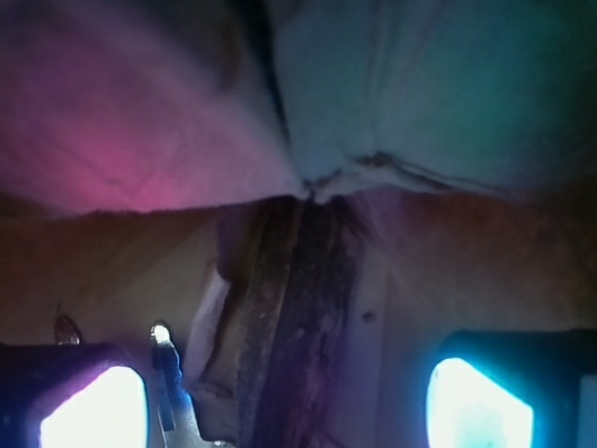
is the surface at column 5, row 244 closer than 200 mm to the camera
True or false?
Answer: True.
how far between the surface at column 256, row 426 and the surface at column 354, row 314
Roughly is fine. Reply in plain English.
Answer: The direct distance between the surface at column 256, row 426 and the surface at column 354, row 314 works out to 35 mm.
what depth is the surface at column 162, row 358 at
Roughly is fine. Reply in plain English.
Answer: From the viewpoint of this photo, the surface at column 162, row 358 is 91 mm away.
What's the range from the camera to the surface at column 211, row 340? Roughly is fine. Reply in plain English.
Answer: The camera depth at the surface at column 211, row 340 is 84 mm.
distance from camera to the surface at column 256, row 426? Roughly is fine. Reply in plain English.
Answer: The camera depth at the surface at column 256, row 426 is 75 mm.
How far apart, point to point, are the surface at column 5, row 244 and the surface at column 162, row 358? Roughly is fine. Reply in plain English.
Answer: The distance from the surface at column 5, row 244 to the surface at column 162, row 358 is 55 mm.
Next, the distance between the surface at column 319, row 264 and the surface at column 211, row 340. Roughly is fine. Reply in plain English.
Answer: The segment joining the surface at column 319, row 264 and the surface at column 211, row 340 has a length of 31 mm.
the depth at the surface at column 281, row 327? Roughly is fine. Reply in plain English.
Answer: The surface at column 281, row 327 appears at a camera distance of 80 mm.
